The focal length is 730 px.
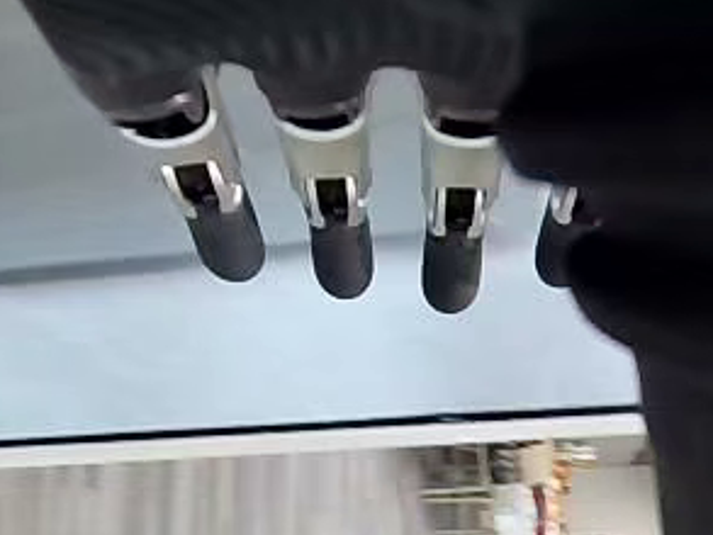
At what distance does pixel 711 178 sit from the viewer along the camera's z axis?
48 mm

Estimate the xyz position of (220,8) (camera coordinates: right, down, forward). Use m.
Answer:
(-0.011, -0.020, 0.066)

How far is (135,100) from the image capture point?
0.351 ft

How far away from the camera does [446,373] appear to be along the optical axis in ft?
1.55

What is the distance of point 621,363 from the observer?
448 millimetres

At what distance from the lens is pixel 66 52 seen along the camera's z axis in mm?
82

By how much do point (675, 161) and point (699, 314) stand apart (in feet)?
0.04

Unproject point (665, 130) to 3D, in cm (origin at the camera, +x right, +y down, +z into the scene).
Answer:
(2.0, -0.9, 4.8)

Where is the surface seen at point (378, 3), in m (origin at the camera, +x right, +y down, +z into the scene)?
(0.002, -0.019, 0.060)

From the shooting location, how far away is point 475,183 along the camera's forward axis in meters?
0.15

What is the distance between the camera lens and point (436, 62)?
63 millimetres

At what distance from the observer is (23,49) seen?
271mm

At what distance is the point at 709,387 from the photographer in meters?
0.06
